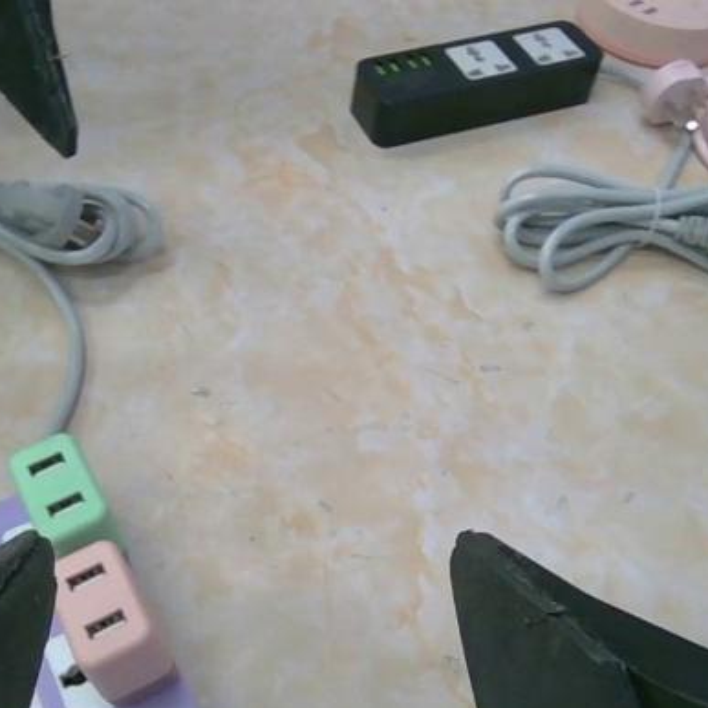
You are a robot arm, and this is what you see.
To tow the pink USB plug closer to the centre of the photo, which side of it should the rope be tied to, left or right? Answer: Right.
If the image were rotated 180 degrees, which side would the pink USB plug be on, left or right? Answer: Right.
